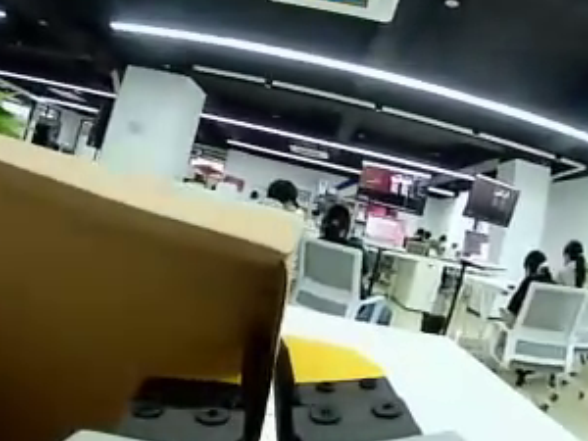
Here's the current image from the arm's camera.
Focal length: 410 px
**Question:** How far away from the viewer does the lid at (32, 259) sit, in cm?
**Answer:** 11.3 centimeters

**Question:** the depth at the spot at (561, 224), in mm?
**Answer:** 4994 millimeters

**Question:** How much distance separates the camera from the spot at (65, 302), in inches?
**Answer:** 4.5 inches

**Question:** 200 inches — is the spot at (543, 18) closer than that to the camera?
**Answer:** yep

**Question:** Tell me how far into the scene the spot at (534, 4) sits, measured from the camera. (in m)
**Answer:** 2.256 meters

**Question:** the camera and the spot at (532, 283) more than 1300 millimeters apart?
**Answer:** yep

